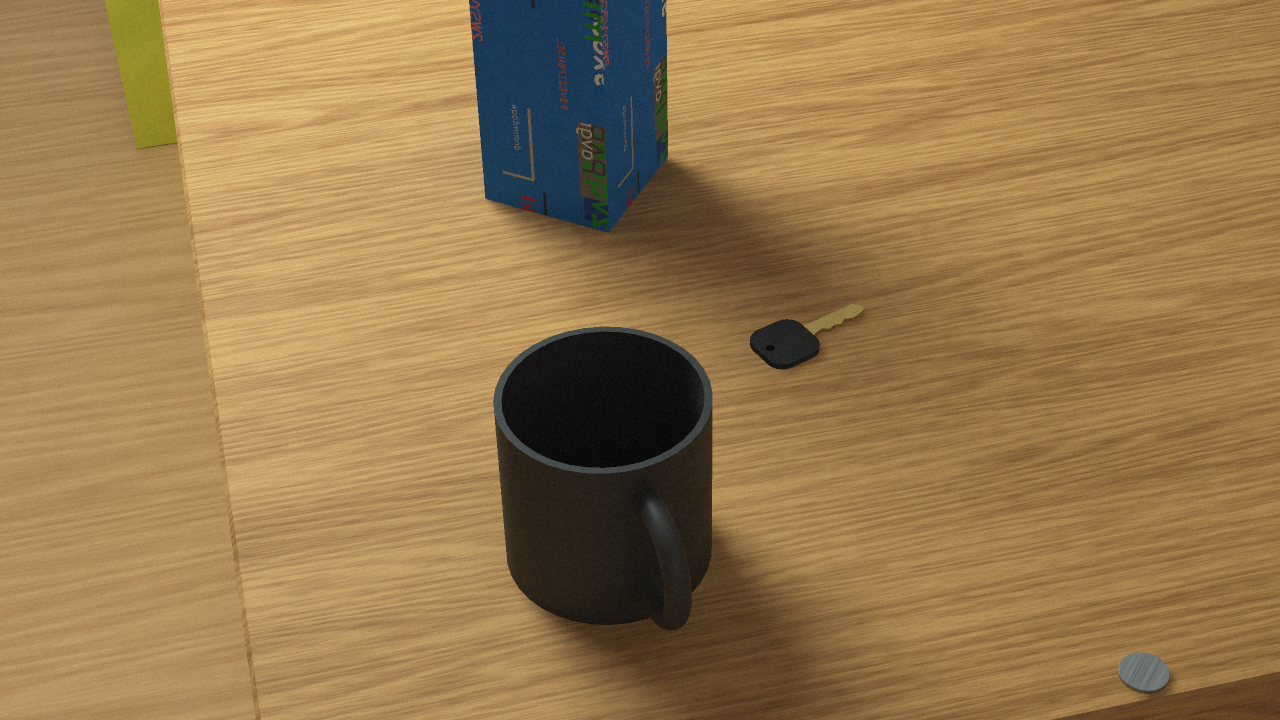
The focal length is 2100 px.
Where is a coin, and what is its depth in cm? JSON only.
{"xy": [1144, 673], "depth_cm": 77.5}
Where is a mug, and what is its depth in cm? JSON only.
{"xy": [611, 513], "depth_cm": 76.1}
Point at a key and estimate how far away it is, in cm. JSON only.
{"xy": [797, 337], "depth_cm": 92.1}
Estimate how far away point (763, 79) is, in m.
1.08
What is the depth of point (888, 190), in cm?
100.6
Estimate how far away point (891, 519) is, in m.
0.84
